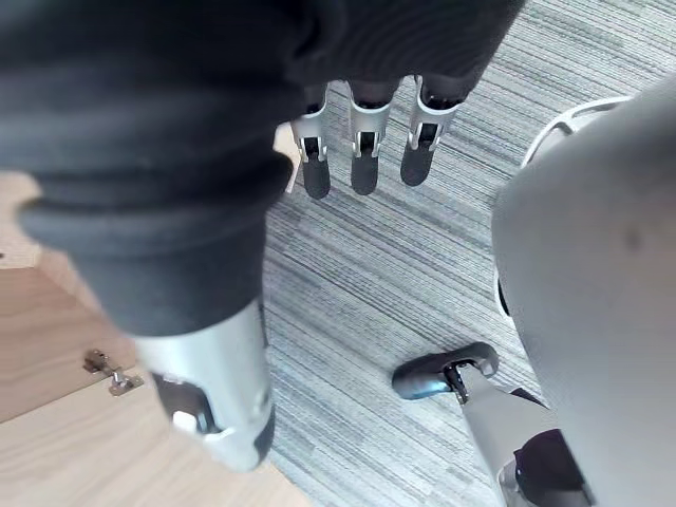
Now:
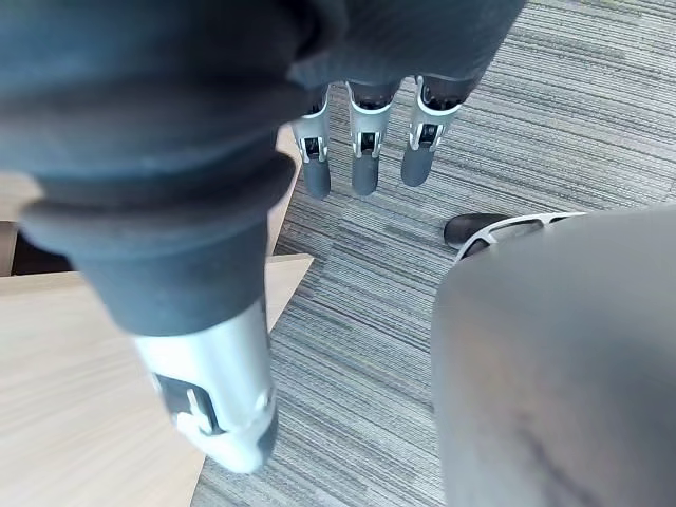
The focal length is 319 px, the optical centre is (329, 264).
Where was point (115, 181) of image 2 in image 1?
on the gripper
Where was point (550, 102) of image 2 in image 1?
[547, 80]
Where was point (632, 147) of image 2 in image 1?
hidden
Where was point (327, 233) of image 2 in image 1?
hidden
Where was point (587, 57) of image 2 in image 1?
[588, 40]
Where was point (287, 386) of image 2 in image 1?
hidden
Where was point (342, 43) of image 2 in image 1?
on the gripper
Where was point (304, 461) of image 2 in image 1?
hidden
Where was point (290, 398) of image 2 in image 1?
hidden
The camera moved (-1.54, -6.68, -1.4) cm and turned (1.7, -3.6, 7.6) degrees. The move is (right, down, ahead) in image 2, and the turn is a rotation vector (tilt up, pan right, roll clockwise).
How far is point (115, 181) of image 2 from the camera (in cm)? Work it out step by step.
In image 1: it moves with the camera, so can't triangulate
Depth by eye ≈ 4.4 cm
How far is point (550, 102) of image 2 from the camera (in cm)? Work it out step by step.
In image 1: (547, 80)
Lens distortion: small
Without the rotation = (547, 80) rotated by (-1.7, 3.6, -7.6) degrees = (546, 56)
Disparity in y = 56 − 102 = -46 px
Pixels from centre = 56 − 264 = -208 px
Depth = (focal length × move down − pixels from centre × move ahead) ÷ disparity = (319 × (-6.68) − (-208) × (-1.4)) ÷ (-46) = (-2130.92 − 291.2) ÷ (-46) = -2422.12 ÷ (-46) = 52.7 cm
